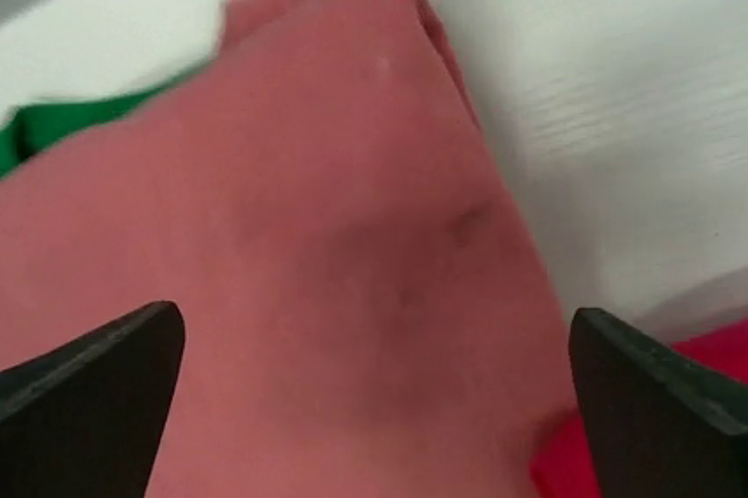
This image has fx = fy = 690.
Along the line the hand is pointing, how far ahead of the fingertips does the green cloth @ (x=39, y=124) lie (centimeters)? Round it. 15 cm.
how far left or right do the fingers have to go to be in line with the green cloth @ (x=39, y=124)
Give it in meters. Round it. 0.15 m to the left, approximately.
